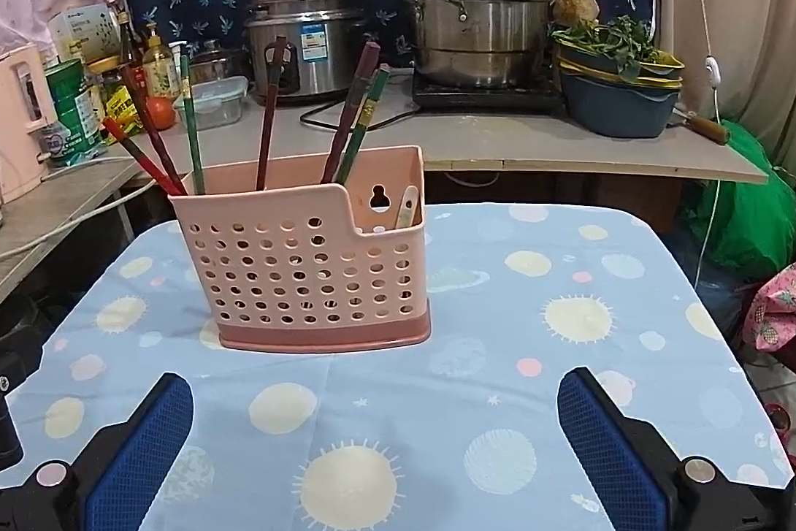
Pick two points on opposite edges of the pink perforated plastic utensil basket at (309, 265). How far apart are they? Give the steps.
Physical span ≈ 15.9 cm
Opposite edges: (294, 157), (312, 352)
Apparent span = sqrt((312 - 294)^2 + (352 - 157)^2) = 196 px
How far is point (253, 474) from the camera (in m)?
0.269
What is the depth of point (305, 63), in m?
0.834
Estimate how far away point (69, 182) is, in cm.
60.6
